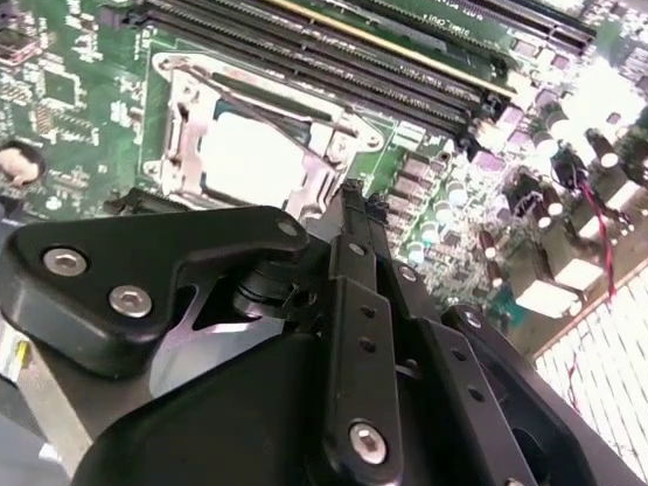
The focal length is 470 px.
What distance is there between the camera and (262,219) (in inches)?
4.31

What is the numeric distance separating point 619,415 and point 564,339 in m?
0.047

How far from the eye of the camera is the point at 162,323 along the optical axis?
7.1cm

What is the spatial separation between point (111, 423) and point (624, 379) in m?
0.187

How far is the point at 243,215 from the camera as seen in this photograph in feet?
0.351

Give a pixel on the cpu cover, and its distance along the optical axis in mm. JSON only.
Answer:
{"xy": [185, 120], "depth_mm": 204}

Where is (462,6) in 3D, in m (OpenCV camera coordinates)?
(0.047, -0.080, 0.157)

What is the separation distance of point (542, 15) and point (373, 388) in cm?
14.5

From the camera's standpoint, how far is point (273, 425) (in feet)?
0.220

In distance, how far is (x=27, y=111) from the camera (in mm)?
215

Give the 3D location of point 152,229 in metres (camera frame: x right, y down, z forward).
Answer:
(-0.033, -0.003, 0.088)

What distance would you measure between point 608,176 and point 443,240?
0.252 feet

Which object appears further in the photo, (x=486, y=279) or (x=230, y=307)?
(x=486, y=279)

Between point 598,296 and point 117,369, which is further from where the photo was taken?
point 598,296

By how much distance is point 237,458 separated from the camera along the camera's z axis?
6.0 cm

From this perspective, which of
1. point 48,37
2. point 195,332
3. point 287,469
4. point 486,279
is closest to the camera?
point 287,469

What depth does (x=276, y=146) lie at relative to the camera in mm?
203

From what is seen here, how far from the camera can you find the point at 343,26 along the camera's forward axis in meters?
0.143
